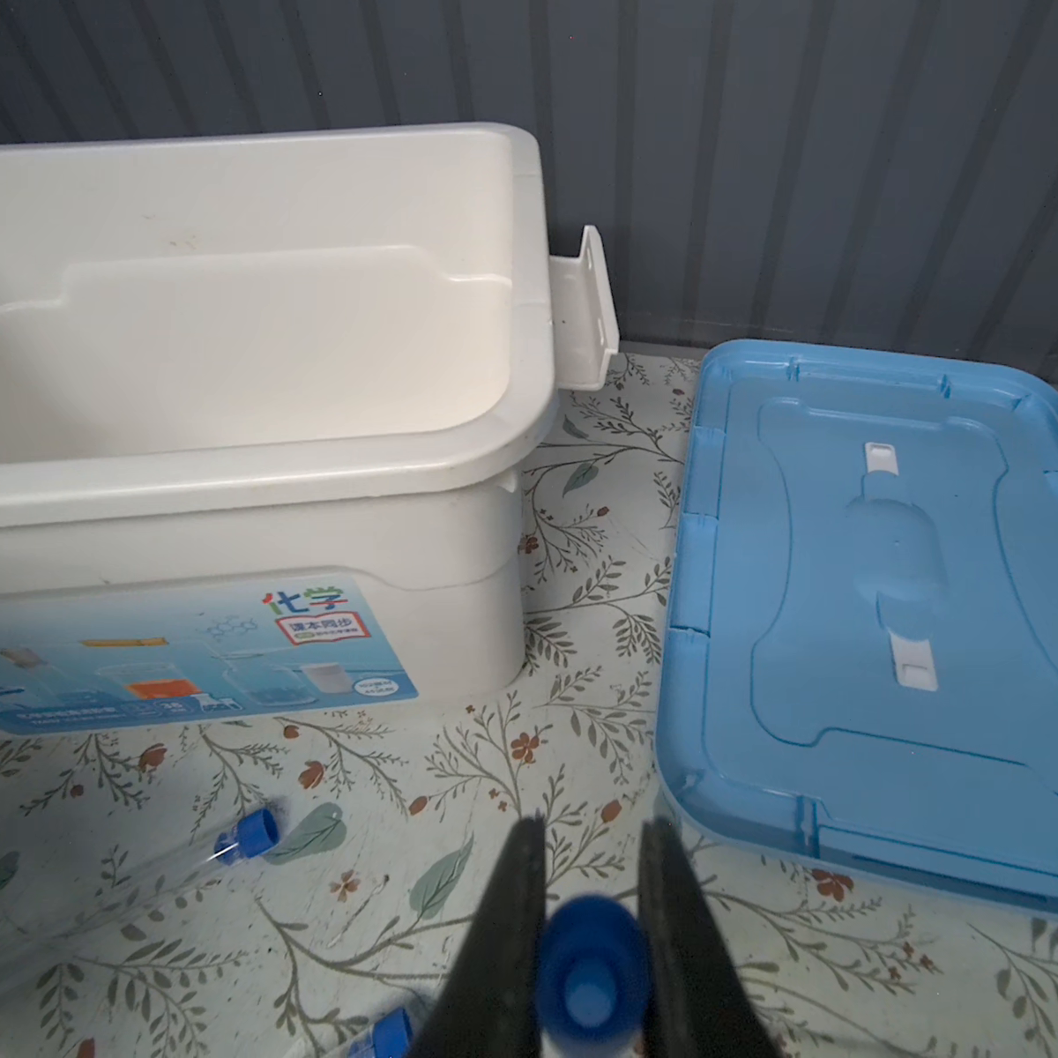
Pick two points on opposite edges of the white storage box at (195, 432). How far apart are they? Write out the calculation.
Actual size ≈ 26.1 cm
Opposite edges: (181, 140), (209, 718)
Size in pixels = √((209 − 181)² + (718 − 140)²) = 579 px
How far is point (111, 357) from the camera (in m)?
0.347
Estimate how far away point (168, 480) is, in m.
0.145
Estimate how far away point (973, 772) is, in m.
0.259
